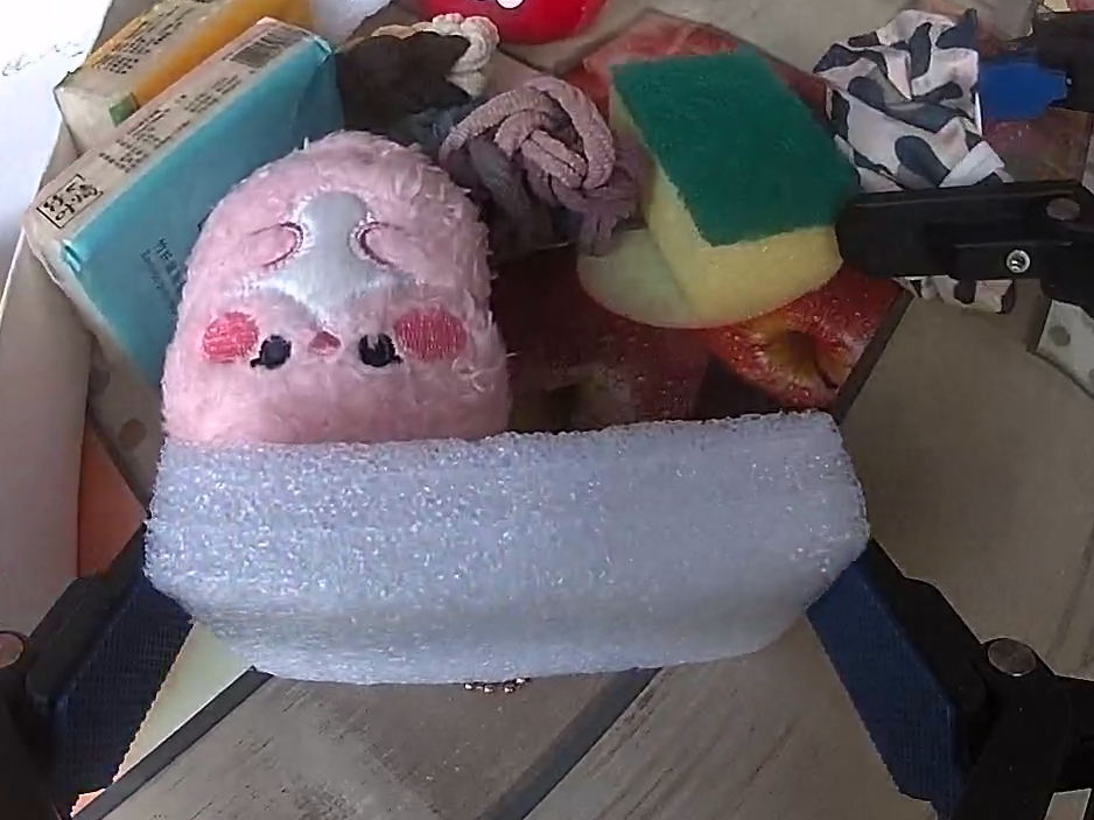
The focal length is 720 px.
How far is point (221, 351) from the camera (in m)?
0.11
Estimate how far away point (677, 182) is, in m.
0.14
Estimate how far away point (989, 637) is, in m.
0.10
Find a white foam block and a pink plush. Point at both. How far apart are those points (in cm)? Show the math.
White foam block: pixel (497, 559), depth ~ 7.9 cm
Pink plush: pixel (335, 291), depth ~ 11.1 cm
Offset across the image ~ 4.1 cm
Depth offset = 11.1 - 7.9 = 3.2 cm
Distance = sqrt(offset across the image**2 + depth offset**2) = sqrt(4.1**2 + 3.2**2) = 5.2 cm
